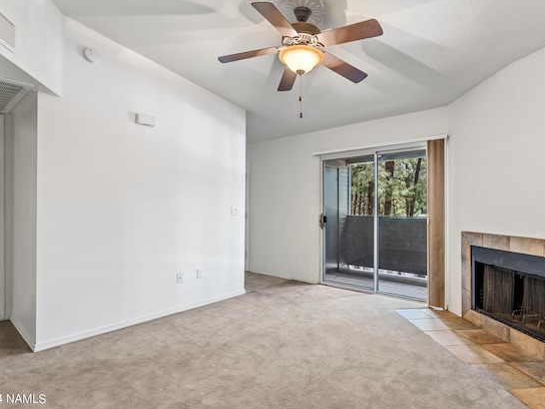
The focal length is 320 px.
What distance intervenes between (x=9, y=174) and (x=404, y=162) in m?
4.78

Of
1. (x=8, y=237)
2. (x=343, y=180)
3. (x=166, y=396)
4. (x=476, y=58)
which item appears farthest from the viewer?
(x=343, y=180)

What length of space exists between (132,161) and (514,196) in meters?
3.70

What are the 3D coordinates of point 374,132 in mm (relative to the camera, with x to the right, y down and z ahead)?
(1504, -1057, 4618)

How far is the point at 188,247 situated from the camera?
383 cm

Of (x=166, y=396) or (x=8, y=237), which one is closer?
(x=166, y=396)

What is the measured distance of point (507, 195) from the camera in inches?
115

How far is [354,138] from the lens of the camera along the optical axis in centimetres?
484

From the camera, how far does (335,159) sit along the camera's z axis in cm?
523

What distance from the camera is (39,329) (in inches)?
107

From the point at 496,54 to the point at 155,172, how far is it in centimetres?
345

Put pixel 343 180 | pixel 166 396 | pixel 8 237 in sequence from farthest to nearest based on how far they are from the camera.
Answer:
pixel 343 180 > pixel 8 237 > pixel 166 396

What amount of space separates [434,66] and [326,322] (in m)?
2.80

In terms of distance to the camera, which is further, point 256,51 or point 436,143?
point 436,143

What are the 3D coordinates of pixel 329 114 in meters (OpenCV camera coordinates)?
(0.81, -1.27, 4.48)

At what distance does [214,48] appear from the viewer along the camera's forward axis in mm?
2970

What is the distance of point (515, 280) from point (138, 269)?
12.3 ft

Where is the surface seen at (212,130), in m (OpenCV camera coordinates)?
(-0.76, -0.95, 4.15)

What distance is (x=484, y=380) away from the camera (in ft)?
7.20

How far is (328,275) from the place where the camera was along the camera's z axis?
211 inches

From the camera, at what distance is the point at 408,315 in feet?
11.9

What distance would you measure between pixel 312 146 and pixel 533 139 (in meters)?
3.20
